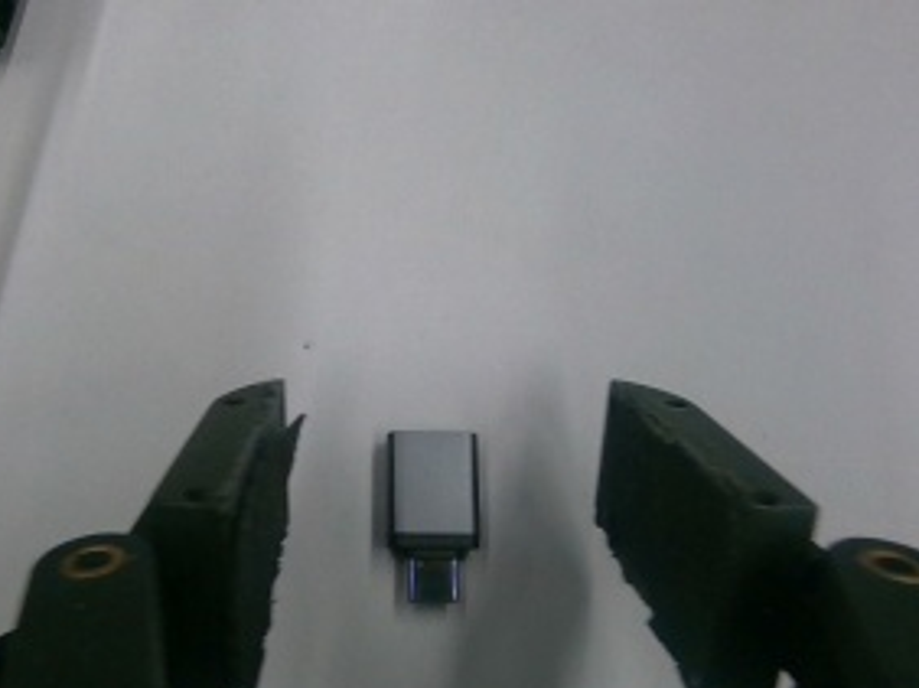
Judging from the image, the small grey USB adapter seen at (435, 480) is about 3 centimetres long.
